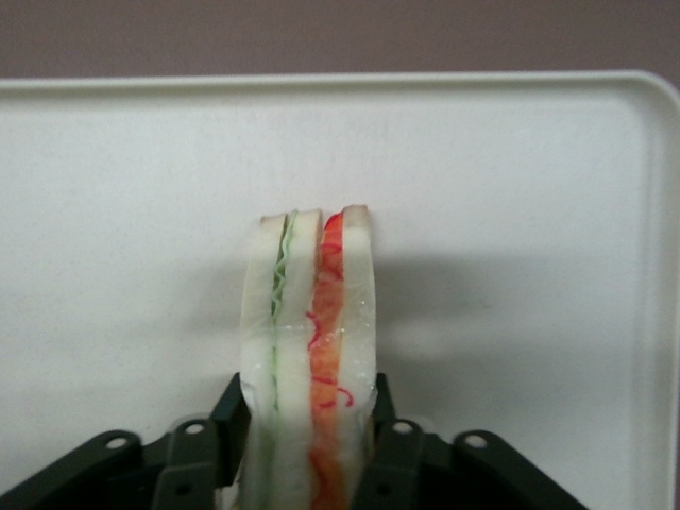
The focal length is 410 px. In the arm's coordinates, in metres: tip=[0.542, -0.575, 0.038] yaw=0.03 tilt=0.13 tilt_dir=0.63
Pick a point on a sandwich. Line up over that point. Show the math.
Sandwich: at (308, 351)
Spot straight below the gripper: (312, 392)
Offset right in the picture ≈ -0.002 m
Offset up in the picture ≈ 0.024 m
Picture right, in the arm's axes = (cos(yaw), sin(yaw)) = (cos(0.03), sin(0.03)) = (1.000, 0.030)
Picture up, in the arm's axes = (-sin(yaw), cos(yaw)) = (-0.030, 1.000)
Move = offset right · picture right + offset up · picture up = -0.002 · (1.000, 0.030) + 0.024 · (-0.030, 1.000) = (-0.003, 0.024) m
Target = tip + move = (0.542, -0.575) + (-0.003, 0.024) = (0.539, -0.551) m
Distance to move = √((-0.003)² + 0.024²) = 0.024 m
Lined up to begin with (within 0.02 m)? 0.024 ≥ 0.02, so no
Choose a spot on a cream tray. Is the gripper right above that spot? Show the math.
Cream tray: at (510, 211)
Spot straight below the gripper: (312, 392)
Offset right in the picture ≈ 0.099 m
Offset up in the picture ≈ 0.071 m
Picture right, in the arm's axes = (cos(yaw), sin(yaw)) = (cos(0.03), sin(0.03)) = (1.000, 0.030)
Picture up, in the arm's axes = (-sin(yaw), cos(yaw)) = (-0.030, 1.000)
Move = offset right · picture right + offset up · picture up = 0.099 · (1.000, 0.030) + 0.071 · (-0.030, 1.000) = (0.097, 0.074) m
Target = tip + move = (0.542, -0.575) + (0.097, 0.074) = (0.639, -0.501) m
Distance to move = √(0.097² + 0.074²) = 0.122 m
Lined up (within 0.02 m)? 0.122 ≥ 0.02, so no
